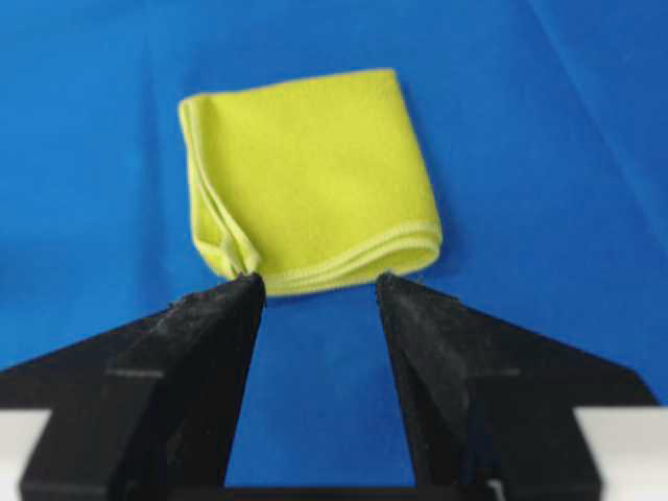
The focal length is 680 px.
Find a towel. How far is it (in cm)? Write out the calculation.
Location: (308, 177)
Opposite edges: (190, 203), (424, 168)
Size in pixels = √((424 - 190)² + (203 - 168)²) = 237 px
Real size ≈ 13.8 cm
Distance from the camera = focal length · real size / size in pixels = 680 · 13.8 / 237 = 39.6 cm
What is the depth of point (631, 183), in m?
0.385
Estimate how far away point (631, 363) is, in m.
0.325
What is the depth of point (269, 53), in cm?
47.5
